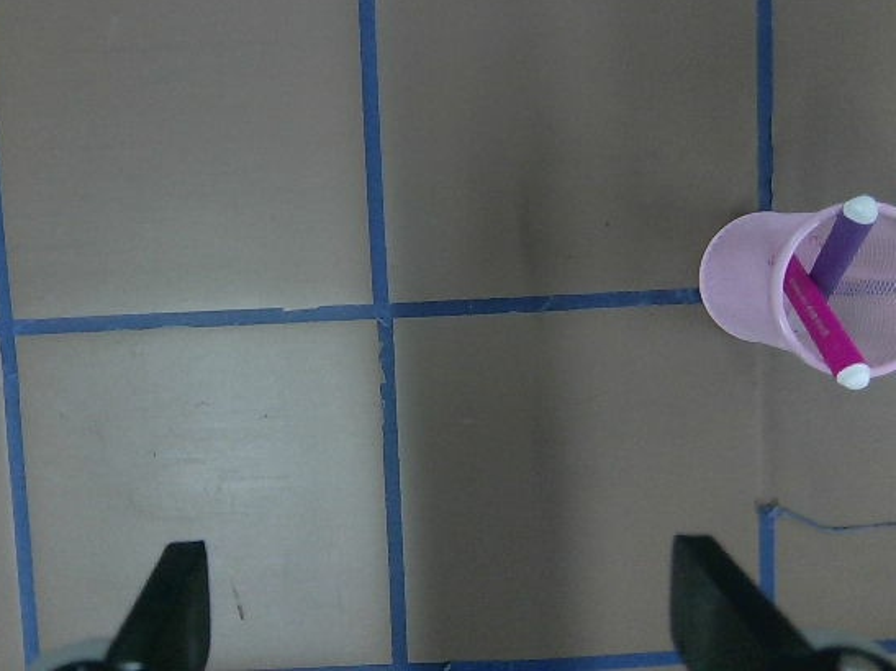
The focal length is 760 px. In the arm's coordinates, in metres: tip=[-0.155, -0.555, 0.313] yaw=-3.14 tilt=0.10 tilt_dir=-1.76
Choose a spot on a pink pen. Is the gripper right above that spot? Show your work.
Pink pen: pixel (839, 352)
Going straight down, the gripper lands at: (391, 362)
Gap right in the picture ~ 0.221 m
Gap up in the picture ~ 0.013 m
Picture right, in the arm's axes = (cos(yaw), sin(yaw)) = (cos(-3.14), sin(-3.14)) = (-1.000, -0.002)
Picture up, in the arm's axes = (-sin(yaw), cos(yaw)) = (0.002, -1.000)
Move = gap right * picture right + gap up * picture up = 0.221 * (-1.000, -0.002) + 0.013 * (0.002, -1.000) = (-0.221, -0.013) m
New position = tip + move = (-0.155, -0.555) + (-0.221, -0.013) = (-0.376, -0.568) m
Length of the move = sqrt((-0.221)**2 + (-0.013)**2) = 0.221 m
Lined up (within 0.02 m)? 0.221 >= 0.02, so no
